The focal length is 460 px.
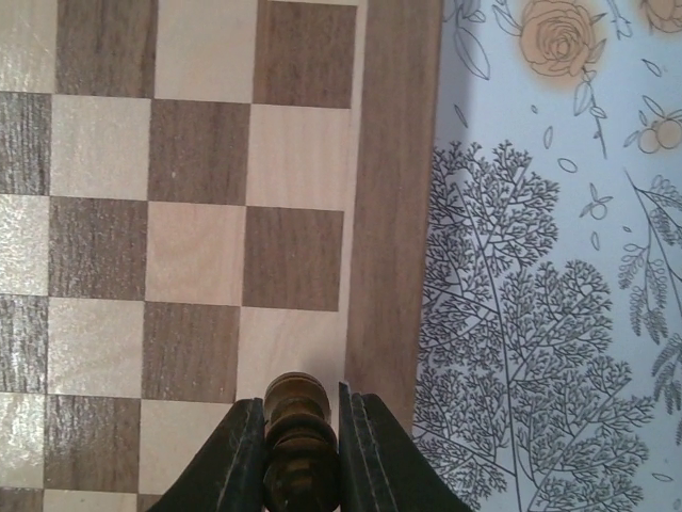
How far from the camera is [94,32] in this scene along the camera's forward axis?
0.130m

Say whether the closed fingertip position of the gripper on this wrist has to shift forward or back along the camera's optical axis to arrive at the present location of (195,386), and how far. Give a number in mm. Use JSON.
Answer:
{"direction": "forward", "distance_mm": 43}

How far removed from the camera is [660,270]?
17.5 cm

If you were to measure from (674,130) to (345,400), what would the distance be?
0.161 m

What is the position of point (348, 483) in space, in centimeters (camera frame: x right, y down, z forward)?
(0.1, 3.7, 7.4)

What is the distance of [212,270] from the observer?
0.137 m

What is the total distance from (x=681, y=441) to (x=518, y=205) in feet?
0.351

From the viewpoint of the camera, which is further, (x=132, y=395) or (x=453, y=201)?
(x=453, y=201)

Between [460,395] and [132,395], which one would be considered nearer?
[132,395]

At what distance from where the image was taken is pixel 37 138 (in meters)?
0.130

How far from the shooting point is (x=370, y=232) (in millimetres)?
141

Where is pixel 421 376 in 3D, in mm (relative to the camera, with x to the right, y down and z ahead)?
(29, 44, 170)

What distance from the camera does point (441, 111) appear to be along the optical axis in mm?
166

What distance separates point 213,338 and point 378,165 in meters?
0.073

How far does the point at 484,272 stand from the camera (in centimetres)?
17.0

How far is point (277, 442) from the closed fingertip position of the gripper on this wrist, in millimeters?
11

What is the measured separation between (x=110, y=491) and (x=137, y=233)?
0.082 metres

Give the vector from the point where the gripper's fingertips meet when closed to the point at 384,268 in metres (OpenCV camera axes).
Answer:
(0.020, -0.031, 0.047)

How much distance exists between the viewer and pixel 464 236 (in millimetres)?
169

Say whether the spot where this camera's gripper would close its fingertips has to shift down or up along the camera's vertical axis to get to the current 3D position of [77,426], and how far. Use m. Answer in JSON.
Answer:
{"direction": "down", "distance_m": 0.018}

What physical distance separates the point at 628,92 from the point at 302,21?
0.119m

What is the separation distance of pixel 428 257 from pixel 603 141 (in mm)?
75

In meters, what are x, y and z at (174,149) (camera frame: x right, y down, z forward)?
(-0.051, -0.032, 0.134)

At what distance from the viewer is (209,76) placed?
0.134 metres
